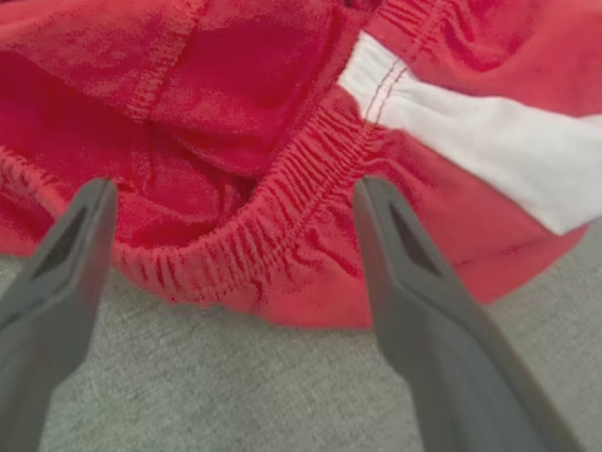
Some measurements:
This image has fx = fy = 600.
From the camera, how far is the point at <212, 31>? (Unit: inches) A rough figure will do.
About 5 in from the camera.

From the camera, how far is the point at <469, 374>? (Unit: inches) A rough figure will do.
About 3 in from the camera.

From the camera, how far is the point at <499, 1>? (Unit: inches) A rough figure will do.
About 7 in from the camera.

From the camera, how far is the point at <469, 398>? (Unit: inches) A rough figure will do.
About 3 in from the camera.

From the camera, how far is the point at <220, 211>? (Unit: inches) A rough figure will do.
About 6 in from the camera.

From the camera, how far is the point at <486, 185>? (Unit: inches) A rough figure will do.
About 6 in from the camera.

